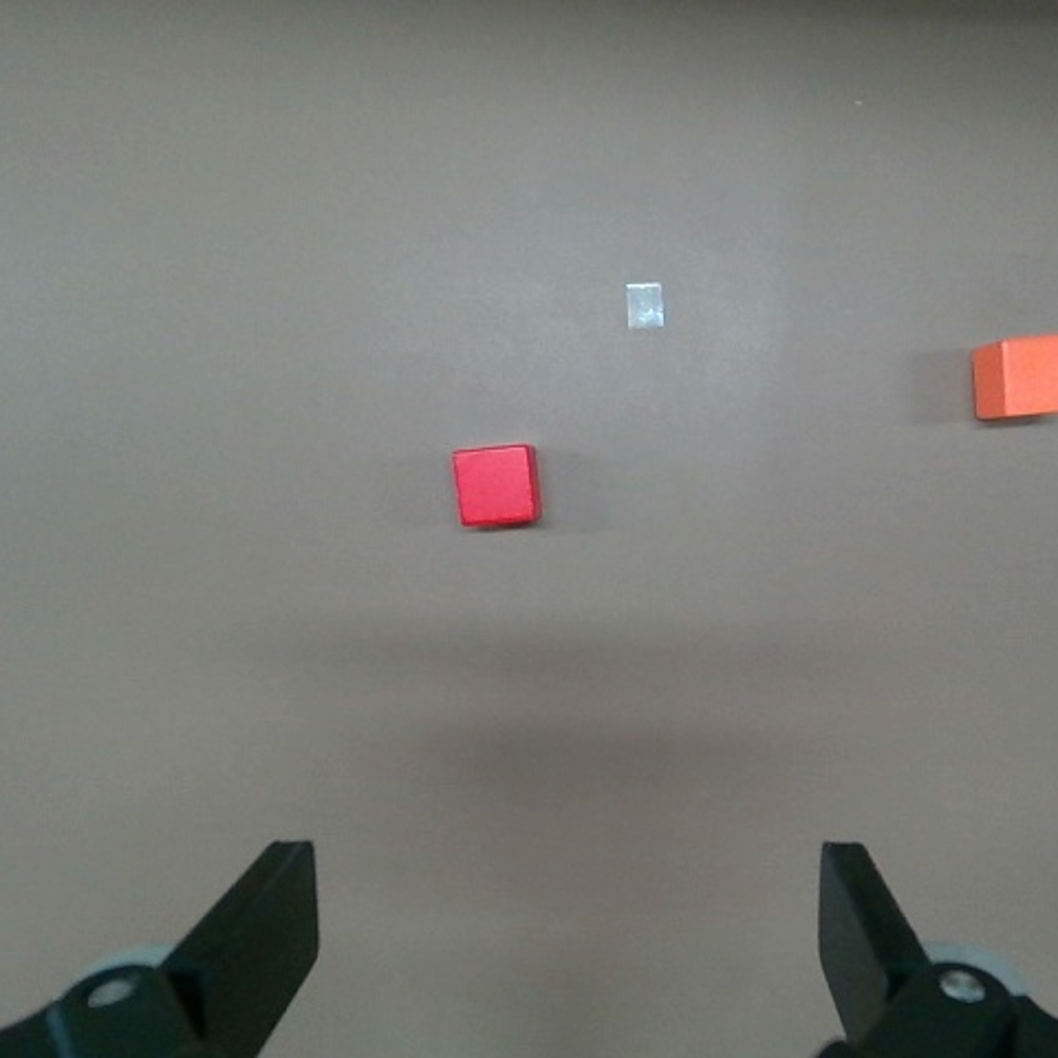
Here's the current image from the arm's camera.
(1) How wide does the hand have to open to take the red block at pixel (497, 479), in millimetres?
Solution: About 52 millimetres.
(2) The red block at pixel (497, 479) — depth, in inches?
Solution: About 21.4 inches from the camera.
